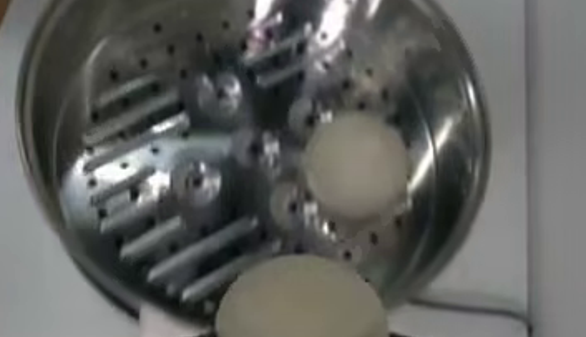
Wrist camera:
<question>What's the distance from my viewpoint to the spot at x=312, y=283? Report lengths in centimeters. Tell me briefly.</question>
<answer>I'd say 22.8 cm.</answer>
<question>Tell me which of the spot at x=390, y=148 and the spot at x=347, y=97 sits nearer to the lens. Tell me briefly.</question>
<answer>The spot at x=390, y=148 is in front.</answer>
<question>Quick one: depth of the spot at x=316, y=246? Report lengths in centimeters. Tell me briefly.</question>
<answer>Looks like 38.4 cm.</answer>
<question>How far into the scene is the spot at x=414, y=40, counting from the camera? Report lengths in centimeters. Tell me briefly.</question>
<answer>Roughly 40.7 cm from the viewpoint.</answer>
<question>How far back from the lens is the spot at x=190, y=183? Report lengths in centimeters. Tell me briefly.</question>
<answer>It's about 38.7 cm away.</answer>
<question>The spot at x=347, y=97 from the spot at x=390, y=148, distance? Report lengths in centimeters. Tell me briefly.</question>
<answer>Straight line: 7.9 cm.</answer>
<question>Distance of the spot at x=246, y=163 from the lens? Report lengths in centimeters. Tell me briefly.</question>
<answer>It's 40.1 cm away.</answer>
